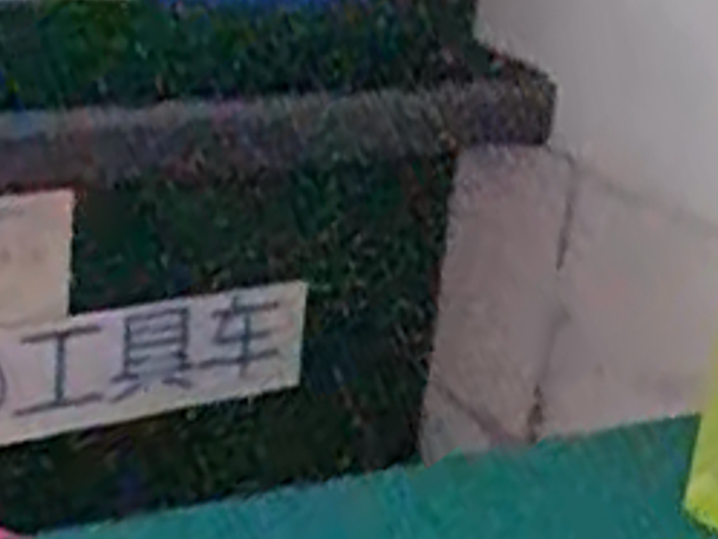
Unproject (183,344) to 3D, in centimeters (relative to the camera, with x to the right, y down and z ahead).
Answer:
(-10.3, 4.4, 102.1)

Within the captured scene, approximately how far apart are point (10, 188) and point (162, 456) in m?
0.26

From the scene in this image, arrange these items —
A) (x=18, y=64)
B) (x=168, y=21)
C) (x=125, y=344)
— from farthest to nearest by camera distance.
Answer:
(x=125, y=344) → (x=168, y=21) → (x=18, y=64)

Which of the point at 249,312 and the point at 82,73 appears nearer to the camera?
the point at 82,73

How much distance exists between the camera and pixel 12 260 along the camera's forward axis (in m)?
0.98

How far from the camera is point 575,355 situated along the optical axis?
120.6 centimetres

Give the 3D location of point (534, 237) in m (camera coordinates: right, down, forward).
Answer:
(0.120, -0.022, 1.162)

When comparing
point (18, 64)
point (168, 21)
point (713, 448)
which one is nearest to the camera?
point (713, 448)

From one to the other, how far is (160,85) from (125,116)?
0.089 feet

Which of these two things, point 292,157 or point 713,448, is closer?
point 713,448

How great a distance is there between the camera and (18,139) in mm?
881

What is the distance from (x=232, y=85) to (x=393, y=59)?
14.5 cm

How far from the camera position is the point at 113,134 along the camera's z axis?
0.94m

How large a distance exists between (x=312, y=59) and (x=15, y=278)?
8.53 inches

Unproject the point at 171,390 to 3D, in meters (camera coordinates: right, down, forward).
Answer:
(-0.113, 0.073, 1.047)

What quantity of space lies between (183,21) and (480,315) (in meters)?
0.34

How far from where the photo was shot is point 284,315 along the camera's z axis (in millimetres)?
1055

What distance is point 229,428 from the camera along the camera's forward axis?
1.13 metres

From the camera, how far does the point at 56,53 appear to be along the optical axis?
0.83 m

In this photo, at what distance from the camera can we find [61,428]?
1013mm

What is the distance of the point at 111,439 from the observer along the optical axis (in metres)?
1.05

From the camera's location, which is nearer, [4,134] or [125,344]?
[4,134]

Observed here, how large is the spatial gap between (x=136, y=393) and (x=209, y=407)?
7.1 centimetres
